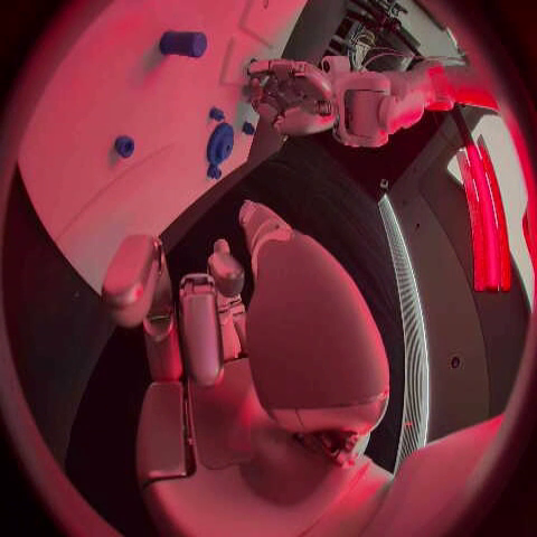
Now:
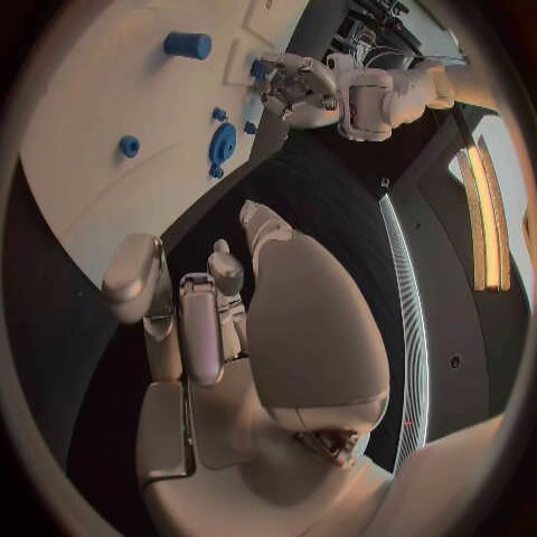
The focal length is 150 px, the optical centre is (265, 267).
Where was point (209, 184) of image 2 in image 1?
[207, 184]
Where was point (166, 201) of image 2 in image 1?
[163, 202]
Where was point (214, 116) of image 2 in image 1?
[211, 116]
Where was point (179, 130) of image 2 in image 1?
[176, 130]
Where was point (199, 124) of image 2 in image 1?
[196, 124]
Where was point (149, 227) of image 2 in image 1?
[148, 228]
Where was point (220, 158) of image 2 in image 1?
[218, 158]
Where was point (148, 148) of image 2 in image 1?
[144, 148]
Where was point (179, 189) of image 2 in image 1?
[176, 189]
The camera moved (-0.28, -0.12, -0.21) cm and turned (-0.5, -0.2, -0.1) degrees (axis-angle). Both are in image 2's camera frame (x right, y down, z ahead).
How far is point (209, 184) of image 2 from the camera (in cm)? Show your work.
Match in image 1: (207, 184)
Lens distortion: too large to triangulate
Depth ≈ 26.1 cm
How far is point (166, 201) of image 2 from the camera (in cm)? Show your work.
Match in image 1: (163, 202)
Lens distortion: too large to triangulate
Depth ≈ 17.0 cm
